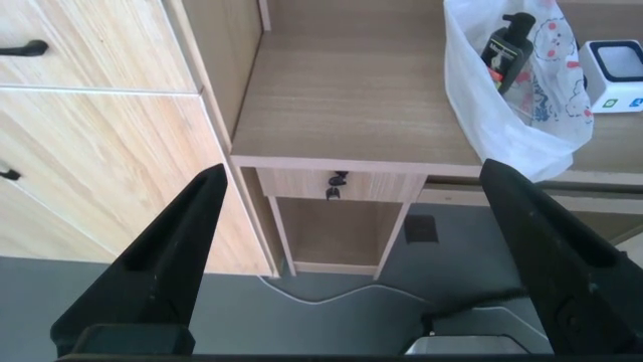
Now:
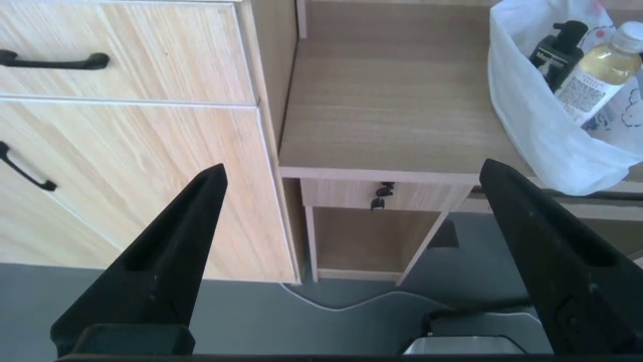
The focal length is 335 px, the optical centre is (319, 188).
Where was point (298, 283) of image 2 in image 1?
[276, 276]
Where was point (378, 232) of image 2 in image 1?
[355, 226]
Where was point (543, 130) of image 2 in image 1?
[486, 119]
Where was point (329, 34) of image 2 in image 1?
[293, 27]
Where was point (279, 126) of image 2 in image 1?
[235, 116]
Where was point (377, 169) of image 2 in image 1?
[329, 158]
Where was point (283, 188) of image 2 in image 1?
[243, 178]
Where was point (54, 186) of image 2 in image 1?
[18, 175]
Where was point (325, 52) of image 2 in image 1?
[287, 45]
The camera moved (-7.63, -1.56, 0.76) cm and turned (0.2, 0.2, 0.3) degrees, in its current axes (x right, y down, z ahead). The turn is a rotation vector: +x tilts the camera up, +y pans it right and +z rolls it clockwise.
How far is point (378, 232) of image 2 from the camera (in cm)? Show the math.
Same point in image 1: (355, 226)
Lens distortion: small
Corrected for the turn = (355, 226) rotated by (-0.2, -0.2, -0.3) degrees = (354, 227)
Parallax in x = 354 - 378 = -24 px
Pixels from centre = 354 - 319 = 35 px
Depth = (focal length * move right - pixels from centre * move ahead) / parallax = (335 * (-7.63) - 35 * 0.76) / (-24) = (-2556.05 - 26.6) / (-24) = -2582.65 / (-24) = 107.6 cm
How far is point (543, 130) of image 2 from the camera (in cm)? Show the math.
Same point in image 1: (486, 119)
Lens distortion: small
Corrected for the turn = (486, 119) rotated by (-0.2, -0.2, -0.3) degrees = (484, 119)
Parallax in x = 484 - 543 = -59 px
Pixels from centre = 484 - 319 = 165 px
Depth = (focal length * move right - pixels from centre * move ahead) / parallax = (335 * (-7.63) - 165 * 0.76) / (-59) = (-2556.05 - 125.4) / (-59) = -2681.45 / (-59) = 45.4 cm
